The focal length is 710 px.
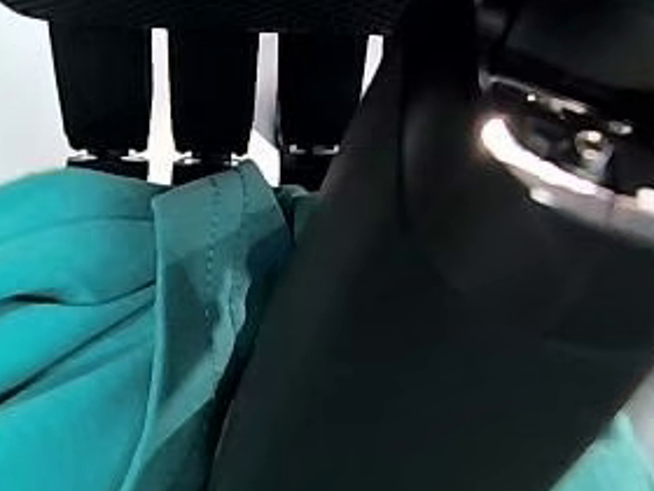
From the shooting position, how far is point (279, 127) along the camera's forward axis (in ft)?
0.41

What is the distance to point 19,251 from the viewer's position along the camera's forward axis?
0.301ft

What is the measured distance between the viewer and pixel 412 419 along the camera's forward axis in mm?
66

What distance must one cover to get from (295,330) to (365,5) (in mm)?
36

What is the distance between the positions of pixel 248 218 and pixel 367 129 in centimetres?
3.5

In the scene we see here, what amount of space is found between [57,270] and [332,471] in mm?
44

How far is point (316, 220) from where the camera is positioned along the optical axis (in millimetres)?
68

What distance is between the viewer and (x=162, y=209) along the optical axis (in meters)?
0.09

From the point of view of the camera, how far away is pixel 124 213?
3.74 inches

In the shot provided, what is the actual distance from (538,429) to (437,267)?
0.02 m

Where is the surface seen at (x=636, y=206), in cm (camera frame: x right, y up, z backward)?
(2.2, 0.3, -5.3)

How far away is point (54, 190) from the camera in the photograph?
0.10m

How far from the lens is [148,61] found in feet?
0.35

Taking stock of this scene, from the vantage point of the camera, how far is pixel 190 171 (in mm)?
124

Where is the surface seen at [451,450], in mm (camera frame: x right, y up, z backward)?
(11, -18, -67)

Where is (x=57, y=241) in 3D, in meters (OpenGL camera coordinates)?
(-0.036, 0.000, -0.092)

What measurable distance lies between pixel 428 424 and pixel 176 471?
0.110 feet
